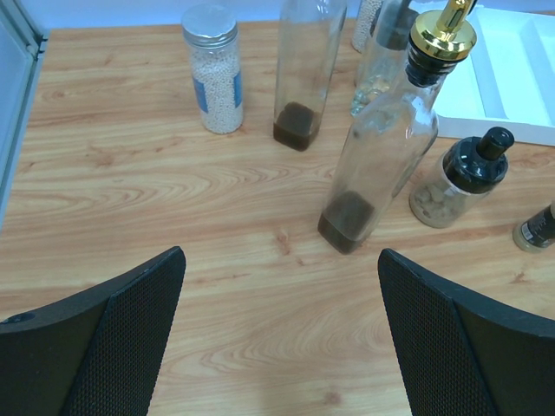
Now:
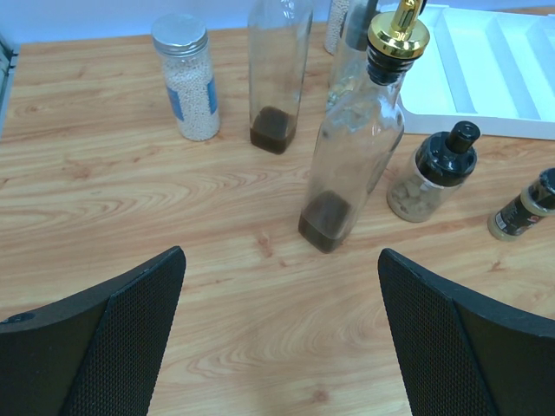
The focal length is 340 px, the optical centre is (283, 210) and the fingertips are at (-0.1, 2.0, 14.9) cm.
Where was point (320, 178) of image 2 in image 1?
[344, 178]
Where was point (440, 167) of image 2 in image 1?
[469, 173]
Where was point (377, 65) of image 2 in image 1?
[418, 66]
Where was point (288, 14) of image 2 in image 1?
[322, 9]
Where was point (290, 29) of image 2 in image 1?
[322, 24]
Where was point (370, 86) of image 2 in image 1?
[406, 87]
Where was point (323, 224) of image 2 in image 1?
[343, 225]
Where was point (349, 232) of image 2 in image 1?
[370, 234]
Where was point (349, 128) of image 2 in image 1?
[378, 129]
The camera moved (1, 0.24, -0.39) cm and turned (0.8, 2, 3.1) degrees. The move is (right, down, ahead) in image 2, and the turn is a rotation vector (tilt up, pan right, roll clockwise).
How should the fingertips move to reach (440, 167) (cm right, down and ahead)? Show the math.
Match in image 1: (469, 173)
Lens distortion: small
With the camera's turn undone = (469, 173) rotated by (-0.8, -2, -3.1) degrees = (452, 169)
Shift in x = 452 − 440 = 12 px
Pixels from centre = 452 − 283 = 169 px
Depth = (focal length × move right − pixels from centre × move ahead) ÷ shift = (340 × 1 − 169 × (-0.39)) ÷ 12 = (340 − (-65.91)) ÷ 12 = 405.91 ÷ 12 = 33.8 cm
Right of the camera ≈ 15.8 cm
Down from the camera ≈ -4.3 cm
From the fingertips = (right, down, depth) − fingertips = (15.8, -4.3, 33.8) − (-0.1, 2.0, 14.9) = (15.9, -6.3, 18.9) cm
Between the fingers? no
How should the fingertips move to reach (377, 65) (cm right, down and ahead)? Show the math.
Match in image 1: (418, 66)
Lens distortion: small
With the camera's turn undone = (418, 66) rotated by (-0.8, -2, -3.1) degrees = (396, 67)
Shift in x = 396 − 377 = 19 px
Pixels from centre = 396 − 283 = 113 px
Depth = (focal length × move right − pixels from centre × move ahead) ÷ shift = (340 × 1 − 113 × (-0.39)) ÷ 19 = (340 − (-44.07)) ÷ 19 = 384.07 ÷ 19 = 20.2 cm
Right of the camera = (x − centre x) × depth ÷ focal length = (377 − 283) × 20.2 ÷ 340 = 5.6 cm
Down from the camera = (y − centre y) × depth ÷ focal length = (65 − 210) × 20.2 ÷ 340 = -8.6 cm
From the fingertips = (right, down, depth) − fingertips = (5.6, -8.6, 20.2) − (-0.1, 2.0, 14.9) = (5.7, -10.6, 5.3) cm
Between the fingers? no
